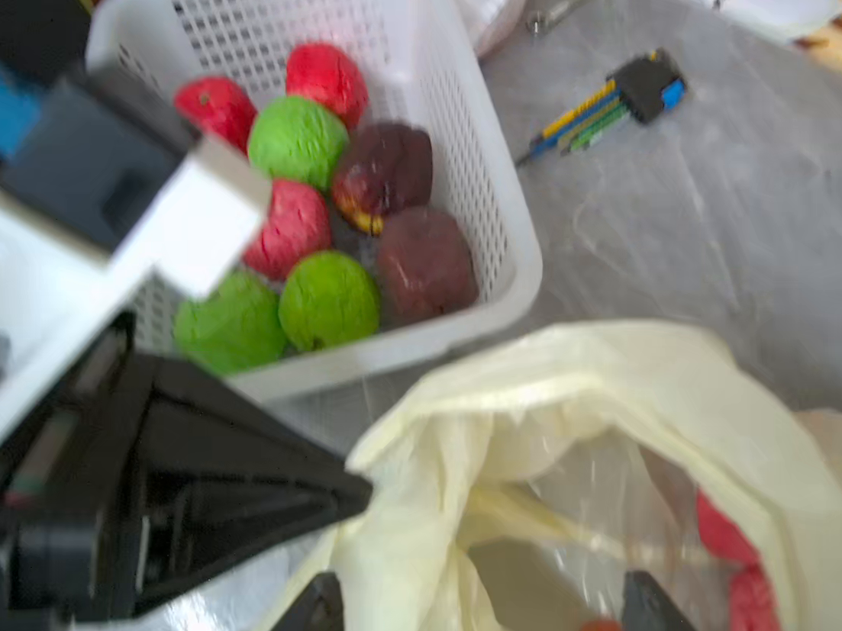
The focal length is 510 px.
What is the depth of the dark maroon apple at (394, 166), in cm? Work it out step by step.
Actual span ≈ 8.2 cm
Endpoints: (335, 205), (430, 143)
Span in the image = √((430 - 335)² + (205 - 143)²) = 113 px
Distance from the camera = focal length × actual span / span in the image = 510 × 8.2 / 113 = 37.0 cm
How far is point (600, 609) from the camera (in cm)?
28.4
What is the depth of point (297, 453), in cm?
17.2
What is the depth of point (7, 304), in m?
0.123
